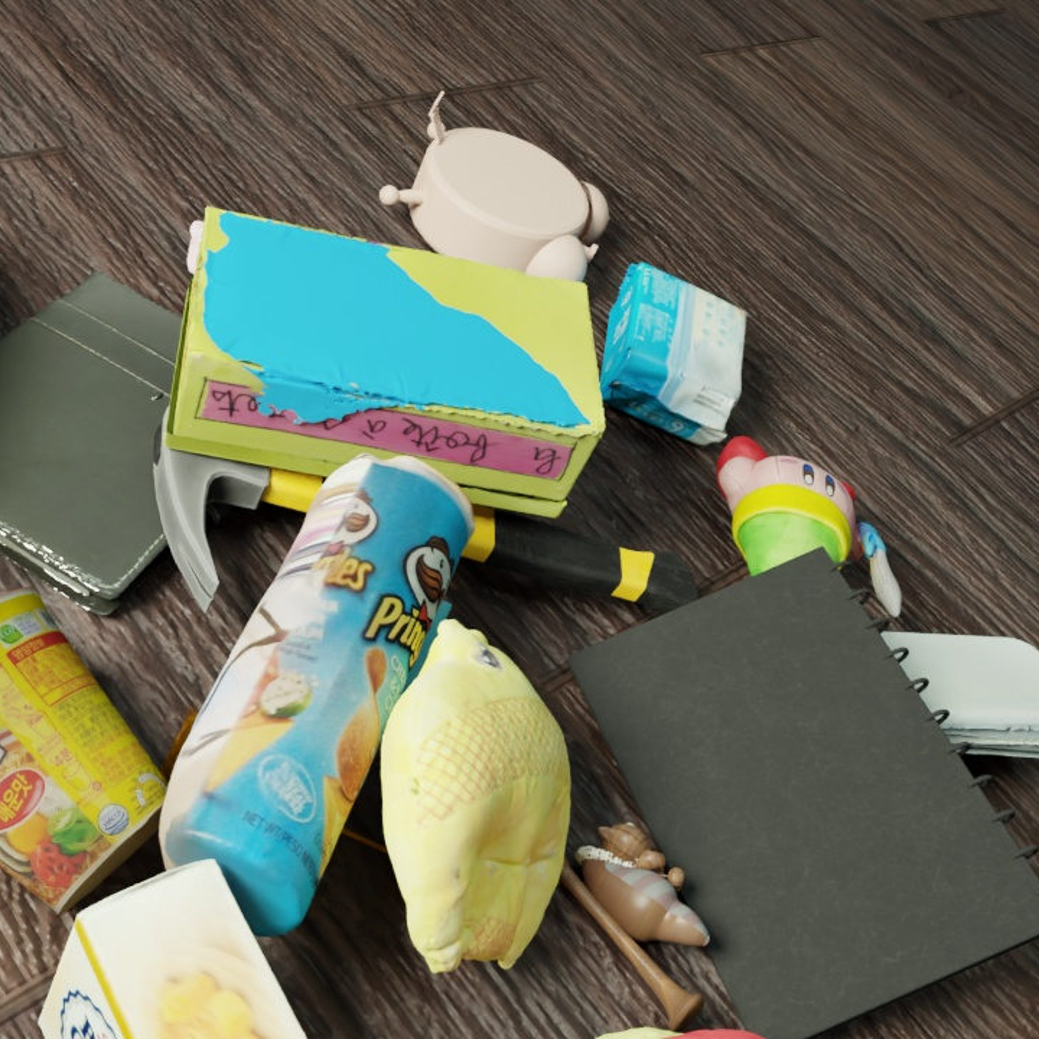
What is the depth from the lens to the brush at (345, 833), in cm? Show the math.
Edges: (188, 714), (384, 853)
Real size across the line of sight ≈ 11.4 cm
Size in pixels = √((384 − 188)² + (853 − 714)²) = 240 px
Focal length ≈ 1320 px
Distance from the camera = focal length × real size ÷ size in pixels = 1320 × 11.4 ÷ 240 = 62.7 cm
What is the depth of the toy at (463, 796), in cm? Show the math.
Edges: (450, 618), (447, 972)
Real size across the line of sight ≈ 15.8 cm
Size in pixels = √((450 − 447)² + (972 − 618)²) = 354 px
Distance from the camera = focal length × real size ÷ size in pixels = 1320 × 15.8 ÷ 354 = 58.9 cm
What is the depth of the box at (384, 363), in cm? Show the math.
Edges: (179, 335), (604, 410)
Real size across the line of sight ≈ 23.2 cm
Size in pixels = √((604 − 179)² + (410 − 335)²) = 432 px
Distance from the camera = focal length × real size ÷ size in pixels = 1320 × 23.2 ÷ 432 = 70.9 cm
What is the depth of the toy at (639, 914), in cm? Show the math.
Edges: (580, 845), (700, 1007)
Real size across the line of sight ≈ 9.8 cm
Size in pixels = √((700 − 580)² + (1007 − 845)²) = 202 px
Distance from the camera = focal length × real size ÷ size in pixels = 1320 × 9.8 ÷ 202 = 64.0 cm
